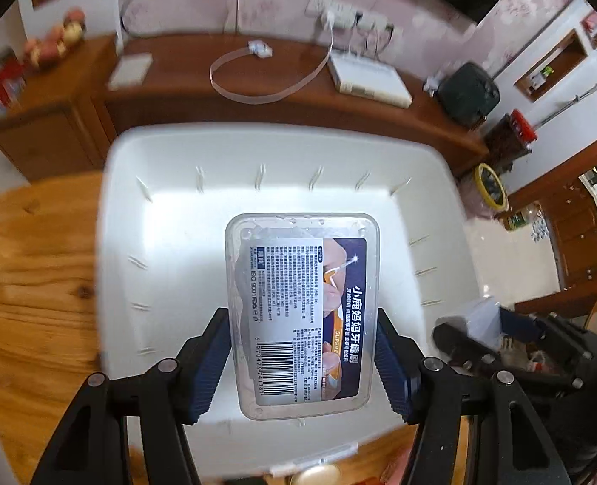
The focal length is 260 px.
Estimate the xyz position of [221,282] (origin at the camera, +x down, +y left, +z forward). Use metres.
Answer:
(0.030, 0.059, 0.193)

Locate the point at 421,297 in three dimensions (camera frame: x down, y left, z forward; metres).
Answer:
(0.056, -0.128, 0.246)

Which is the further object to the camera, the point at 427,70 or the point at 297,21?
the point at 427,70

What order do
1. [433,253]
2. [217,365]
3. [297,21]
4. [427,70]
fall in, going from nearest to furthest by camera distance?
[217,365] → [433,253] → [297,21] → [427,70]

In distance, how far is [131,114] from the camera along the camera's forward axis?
0.602 meters

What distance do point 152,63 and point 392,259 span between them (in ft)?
2.853

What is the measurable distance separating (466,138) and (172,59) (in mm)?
1233

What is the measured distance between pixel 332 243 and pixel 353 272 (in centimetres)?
1.4

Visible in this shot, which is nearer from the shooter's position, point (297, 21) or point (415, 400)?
point (415, 400)

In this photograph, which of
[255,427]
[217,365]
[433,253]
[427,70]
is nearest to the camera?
[217,365]

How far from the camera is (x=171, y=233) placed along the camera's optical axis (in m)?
0.189

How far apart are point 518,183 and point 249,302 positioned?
1825 millimetres

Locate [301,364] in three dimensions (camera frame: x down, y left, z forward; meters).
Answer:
(0.048, -0.001, 0.096)

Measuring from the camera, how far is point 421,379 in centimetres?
7.0

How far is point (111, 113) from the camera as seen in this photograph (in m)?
0.568

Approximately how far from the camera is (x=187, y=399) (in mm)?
64

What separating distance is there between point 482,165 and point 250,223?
1.429 meters

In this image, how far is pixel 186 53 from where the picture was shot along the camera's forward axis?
24.83 inches

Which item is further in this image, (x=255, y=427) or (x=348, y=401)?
(x=255, y=427)

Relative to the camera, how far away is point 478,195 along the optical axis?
3.412 ft

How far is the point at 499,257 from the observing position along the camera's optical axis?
132.9cm

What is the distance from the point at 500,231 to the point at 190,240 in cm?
193.7

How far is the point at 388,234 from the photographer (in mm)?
256
